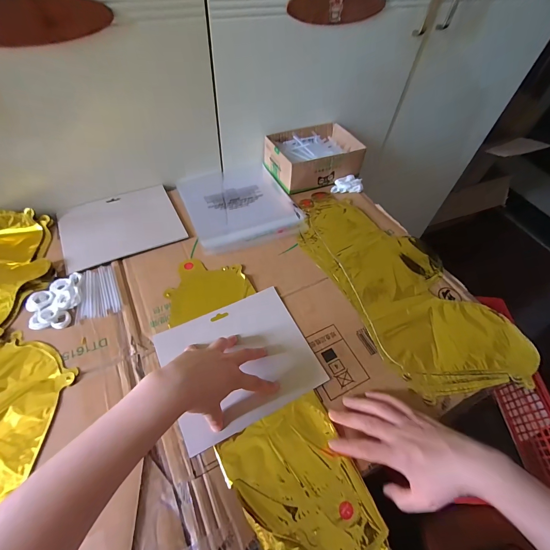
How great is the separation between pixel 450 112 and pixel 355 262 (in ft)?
3.517

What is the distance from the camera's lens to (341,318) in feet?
1.490

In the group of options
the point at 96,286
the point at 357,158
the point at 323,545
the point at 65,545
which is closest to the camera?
the point at 65,545

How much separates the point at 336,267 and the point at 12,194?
0.568 m

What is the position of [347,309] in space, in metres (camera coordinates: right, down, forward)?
(0.114, 0.055, 0.463)

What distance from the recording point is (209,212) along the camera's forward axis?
575 mm

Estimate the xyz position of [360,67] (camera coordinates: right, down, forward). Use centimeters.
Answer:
(18.3, -44.5, 63.4)

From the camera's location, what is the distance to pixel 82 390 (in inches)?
14.54

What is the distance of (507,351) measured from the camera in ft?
1.429

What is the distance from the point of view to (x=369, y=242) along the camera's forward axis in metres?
0.541

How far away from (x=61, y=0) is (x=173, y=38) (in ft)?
0.579

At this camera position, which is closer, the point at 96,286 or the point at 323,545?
the point at 323,545

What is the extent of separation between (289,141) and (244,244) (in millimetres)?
297

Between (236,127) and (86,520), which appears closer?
(86,520)

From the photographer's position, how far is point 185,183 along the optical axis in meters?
0.633

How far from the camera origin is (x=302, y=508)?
1.036 feet

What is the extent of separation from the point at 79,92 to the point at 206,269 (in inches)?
14.77

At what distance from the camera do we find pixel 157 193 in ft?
1.978

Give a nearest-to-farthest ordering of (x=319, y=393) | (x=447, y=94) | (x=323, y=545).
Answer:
(x=323, y=545)
(x=319, y=393)
(x=447, y=94)

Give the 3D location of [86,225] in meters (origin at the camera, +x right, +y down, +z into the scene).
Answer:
(-0.351, -0.093, 0.550)

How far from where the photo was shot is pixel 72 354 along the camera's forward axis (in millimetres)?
397

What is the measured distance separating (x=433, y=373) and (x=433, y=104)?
4.026 feet

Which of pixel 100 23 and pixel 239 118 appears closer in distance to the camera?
pixel 100 23
